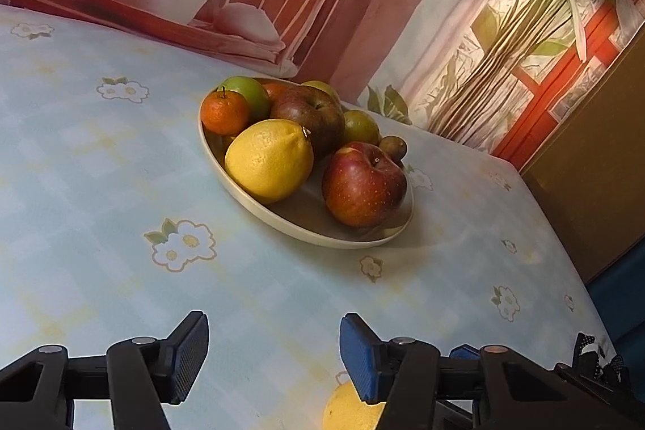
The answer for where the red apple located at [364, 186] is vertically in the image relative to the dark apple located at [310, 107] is down.
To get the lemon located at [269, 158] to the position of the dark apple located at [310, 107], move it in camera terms 3.1 centimetres right, 4.6 centimetres up and 4.6 centimetres forward.
